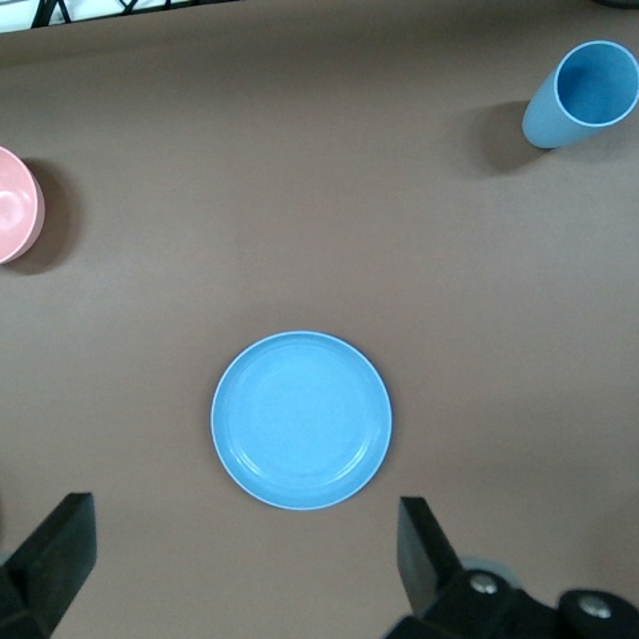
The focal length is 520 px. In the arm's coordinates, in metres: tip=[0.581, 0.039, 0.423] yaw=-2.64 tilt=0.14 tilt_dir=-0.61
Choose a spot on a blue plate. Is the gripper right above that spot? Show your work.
Blue plate: at (301, 409)
Going straight down, the gripper lands at: (296, 377)
Offset right in the image ≈ 0.006 m
Offset up in the image ≈ -0.036 m
Image right, in the arm's axes = (cos(yaw), sin(yaw)) = (cos(-2.64), sin(-2.64)) = (-0.877, -0.481)
Image up, in the arm's axes = (-sin(yaw), cos(yaw)) = (0.481, -0.877)
Move = offset right · image right + offset up · image up = 0.006 · (-0.877, -0.481) + (-0.036) · (0.481, -0.877) = (-0.023, 0.029) m
Target = tip + move = (0.581, 0.039) + (-0.023, 0.029) = (0.558, 0.068) m
Distance to move = √((-0.023)² + 0.029²) = 0.037 m
Lined up (within 0.02 m)? 0.037 ≥ 0.02, so no
